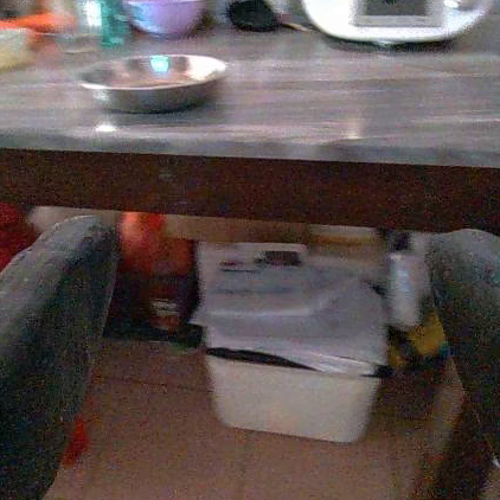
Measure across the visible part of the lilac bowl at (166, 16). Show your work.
True size ≈ 12.8 cm
Edge pixels: (129, 16), (202, 16)
Apparent size = 202 − 129 = 73 px
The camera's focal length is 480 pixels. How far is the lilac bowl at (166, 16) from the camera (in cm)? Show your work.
Depth = focal length × true size / apparent size = 480 × 12.8 / 73 = 84.2 cm
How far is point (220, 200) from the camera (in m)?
0.436
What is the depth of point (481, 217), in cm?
39.5
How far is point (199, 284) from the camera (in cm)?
107.4
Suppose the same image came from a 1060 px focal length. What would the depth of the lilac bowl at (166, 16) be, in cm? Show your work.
Depth = focal length × true size / apparent size = 1060 × 12.8 / 73 = 185.9 cm
